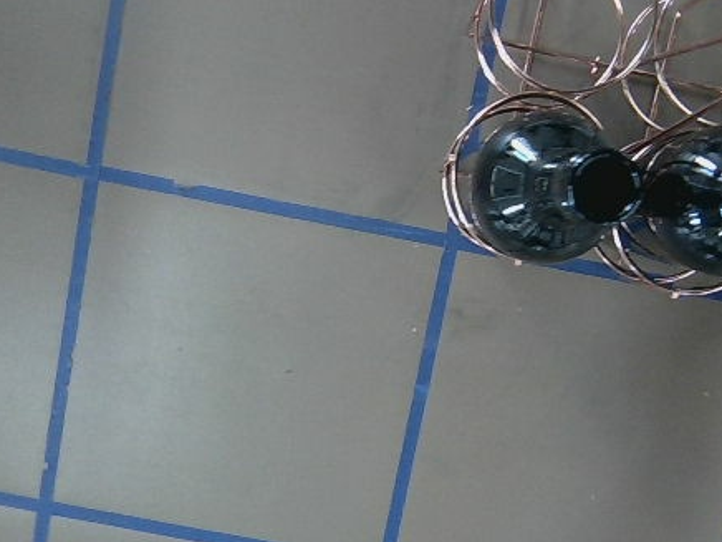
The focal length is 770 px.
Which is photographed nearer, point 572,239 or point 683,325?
point 572,239

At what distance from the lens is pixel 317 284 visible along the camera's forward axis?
522 millimetres

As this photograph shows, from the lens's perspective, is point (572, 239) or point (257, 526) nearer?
point (572, 239)

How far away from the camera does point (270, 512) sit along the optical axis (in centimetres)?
54.0

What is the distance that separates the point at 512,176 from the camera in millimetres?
342

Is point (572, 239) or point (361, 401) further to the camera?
point (361, 401)

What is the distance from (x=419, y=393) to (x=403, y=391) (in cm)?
1.2

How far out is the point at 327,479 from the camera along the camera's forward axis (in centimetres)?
53.5

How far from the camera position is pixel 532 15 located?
49.7 centimetres

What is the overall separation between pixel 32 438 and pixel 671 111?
1.606ft

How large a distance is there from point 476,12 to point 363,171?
0.126 m

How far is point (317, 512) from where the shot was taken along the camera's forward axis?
538 mm

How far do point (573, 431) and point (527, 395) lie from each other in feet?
0.137

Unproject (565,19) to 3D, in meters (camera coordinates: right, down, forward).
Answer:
(0.133, -0.163, 0.496)

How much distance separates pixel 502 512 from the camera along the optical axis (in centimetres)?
53.0

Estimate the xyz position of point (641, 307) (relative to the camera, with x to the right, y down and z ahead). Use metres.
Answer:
(0.191, 0.025, 0.510)

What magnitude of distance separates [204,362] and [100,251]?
0.102 metres

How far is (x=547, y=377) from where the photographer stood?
0.519 metres

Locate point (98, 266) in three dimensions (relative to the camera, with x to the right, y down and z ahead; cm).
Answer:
(-17.7, -0.3, 52.8)

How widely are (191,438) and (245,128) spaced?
217 millimetres

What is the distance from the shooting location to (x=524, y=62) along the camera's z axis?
19.71 inches
